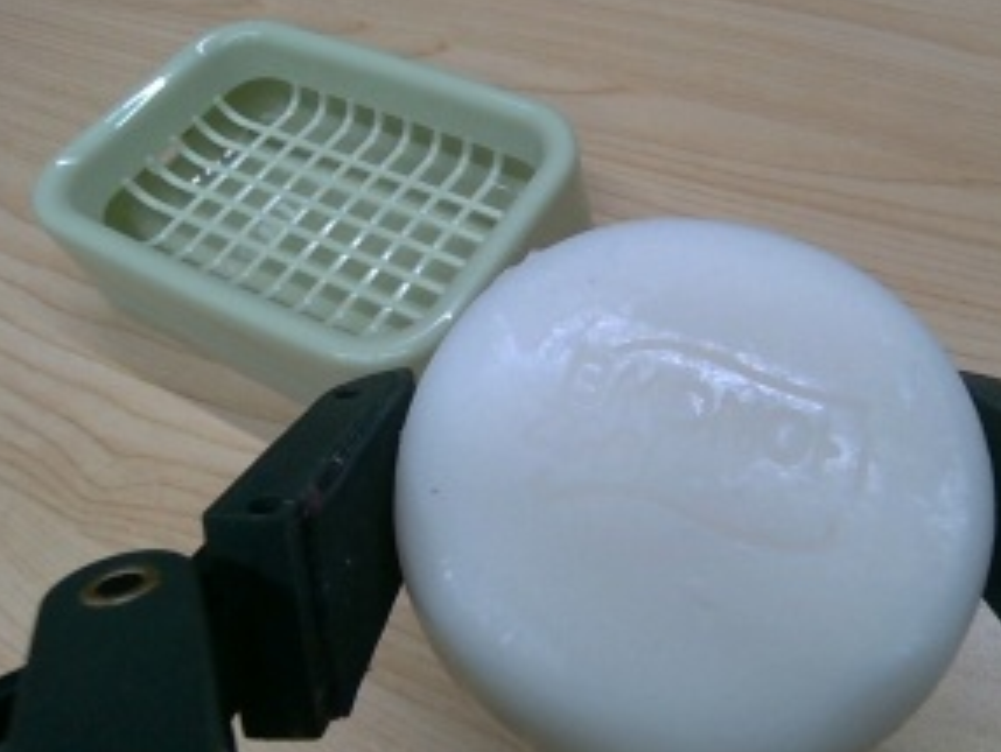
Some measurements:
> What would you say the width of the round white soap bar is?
Something like 2.4 inches.
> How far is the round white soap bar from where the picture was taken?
Depth: 2.9 inches.
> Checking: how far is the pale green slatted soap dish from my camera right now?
Maybe 8.1 inches.
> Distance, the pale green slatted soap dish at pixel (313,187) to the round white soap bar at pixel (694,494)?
About 6.8 inches apart.
